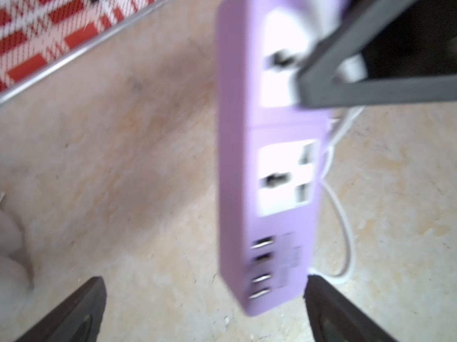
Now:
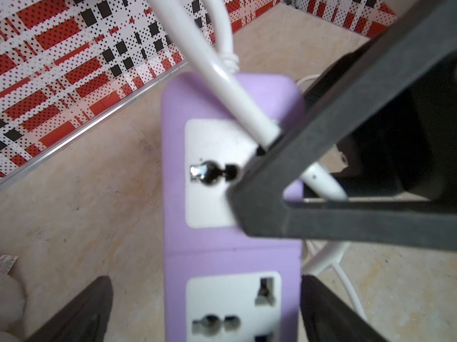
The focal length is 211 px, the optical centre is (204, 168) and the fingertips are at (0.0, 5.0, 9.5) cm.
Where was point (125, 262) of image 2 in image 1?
[126, 193]
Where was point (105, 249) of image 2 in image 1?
[104, 183]
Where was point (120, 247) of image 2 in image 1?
[119, 180]
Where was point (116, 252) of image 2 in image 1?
[115, 185]
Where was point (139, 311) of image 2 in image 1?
[145, 232]
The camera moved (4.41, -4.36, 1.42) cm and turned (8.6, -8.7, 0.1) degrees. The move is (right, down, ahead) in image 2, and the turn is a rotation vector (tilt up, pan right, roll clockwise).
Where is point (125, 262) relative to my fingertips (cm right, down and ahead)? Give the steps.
In image 1: (126, 193)
Lens distortion: small, but non-square pixels can throw off triangulation
Estimated depth ≈ 29.6 cm
Right of the camera ≈ -11.1 cm
Down from the camera ≈ 12.5 cm
Offset = (right, down, depth) − fingertips = (-11.1, 12.5, 29.6) − (0.0, 5.0, 9.5) = (-11.1, 7.5, 20.1) cm
If I closed now, would that point be between the fingertips? no
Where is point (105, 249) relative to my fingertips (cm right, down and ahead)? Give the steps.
In image 1: (104, 183)
Lens distortion: small, but non-square pixels can throw off triangulation
Estimated depth ≈ 30.7 cm
Right of the camera ≈ -14.4 cm
Down from the camera ≈ 11.1 cm
Offset = (right, down, depth) − fingertips = (-14.4, 11.1, 30.7) − (0.0, 5.0, 9.5) = (-14.4, 6.1, 21.2) cm
If I closed now, would that point be between the fingertips? no
